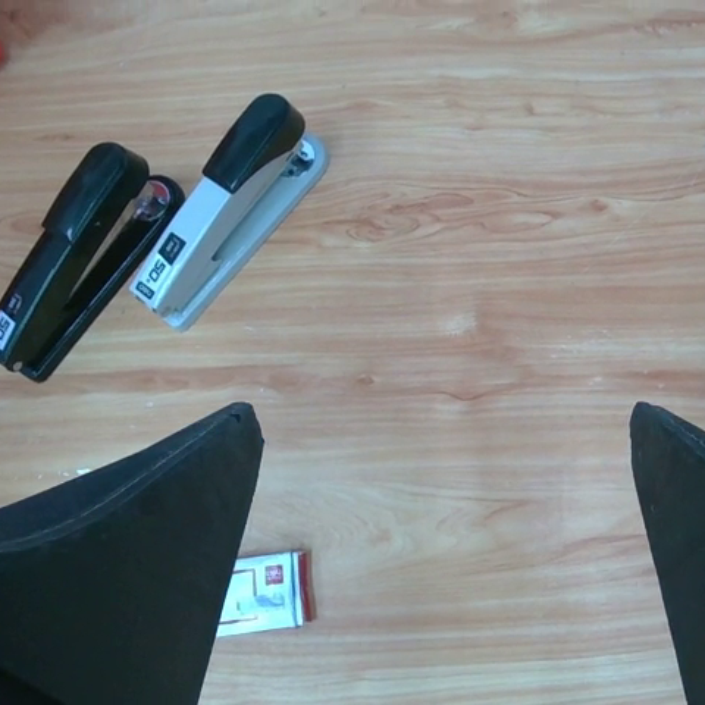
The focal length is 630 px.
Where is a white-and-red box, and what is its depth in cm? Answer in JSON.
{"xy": [266, 605], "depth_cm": 33.6}
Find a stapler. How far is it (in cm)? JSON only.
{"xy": [266, 165], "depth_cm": 36.9}
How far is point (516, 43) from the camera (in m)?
0.436
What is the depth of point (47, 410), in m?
0.384
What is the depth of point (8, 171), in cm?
43.0
